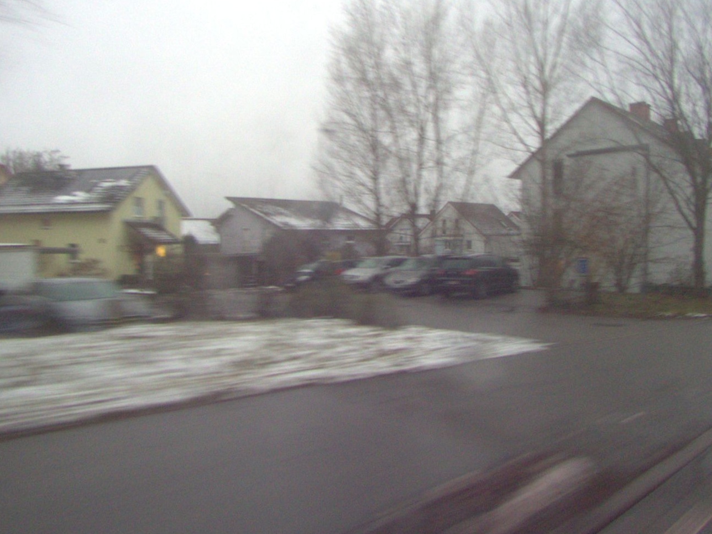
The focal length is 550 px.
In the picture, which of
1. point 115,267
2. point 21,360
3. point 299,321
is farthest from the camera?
point 115,267

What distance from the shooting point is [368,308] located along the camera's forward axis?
11.4m

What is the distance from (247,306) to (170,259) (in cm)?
203

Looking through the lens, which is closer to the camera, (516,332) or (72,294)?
(516,332)

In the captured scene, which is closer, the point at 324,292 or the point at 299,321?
the point at 299,321

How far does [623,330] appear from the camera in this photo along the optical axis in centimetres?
1191

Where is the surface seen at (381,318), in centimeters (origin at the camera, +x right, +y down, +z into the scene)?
(52, 102, 1137)

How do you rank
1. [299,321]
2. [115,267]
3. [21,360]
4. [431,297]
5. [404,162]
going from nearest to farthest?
[21,360] → [299,321] → [431,297] → [404,162] → [115,267]

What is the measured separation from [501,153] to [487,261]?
973 cm

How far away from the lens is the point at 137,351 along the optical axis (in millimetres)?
6573

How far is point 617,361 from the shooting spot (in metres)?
8.27

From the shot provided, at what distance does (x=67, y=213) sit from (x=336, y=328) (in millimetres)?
31098

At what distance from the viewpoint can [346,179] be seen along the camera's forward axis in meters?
30.1

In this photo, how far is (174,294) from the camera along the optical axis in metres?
13.9

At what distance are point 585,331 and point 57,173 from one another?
127ft

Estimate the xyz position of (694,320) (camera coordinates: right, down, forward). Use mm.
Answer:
(8284, 1268, 14101)

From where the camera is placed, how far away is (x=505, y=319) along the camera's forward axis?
14647mm

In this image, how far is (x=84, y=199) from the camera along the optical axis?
113ft

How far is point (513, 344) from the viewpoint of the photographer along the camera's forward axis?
9419mm

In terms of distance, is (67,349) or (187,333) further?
(187,333)

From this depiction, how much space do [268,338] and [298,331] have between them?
3.02 ft

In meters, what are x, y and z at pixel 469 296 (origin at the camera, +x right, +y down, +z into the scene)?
(4.39, 1.11, 21.79)

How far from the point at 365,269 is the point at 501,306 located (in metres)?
8.34
